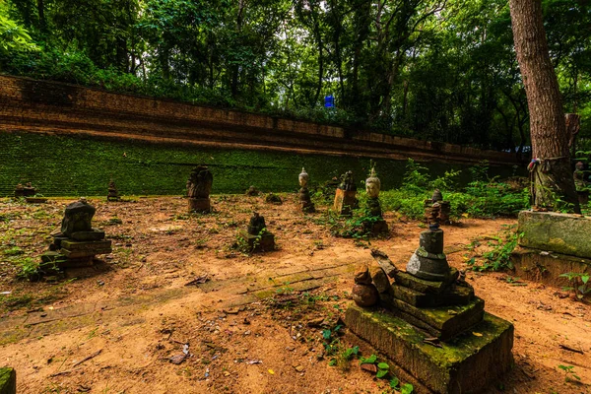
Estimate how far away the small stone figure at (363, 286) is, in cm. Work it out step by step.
Opposite edges: (358, 269), (373, 307)
True size: about 29.9 cm
Apparent size = sqrt((373 - 358)^2 + (307 - 269)^2) = 41 px
Focal length: about 260 px
Depth = focal length * true size / apparent size = 260 * 29.9 / 41 = 189.6 cm
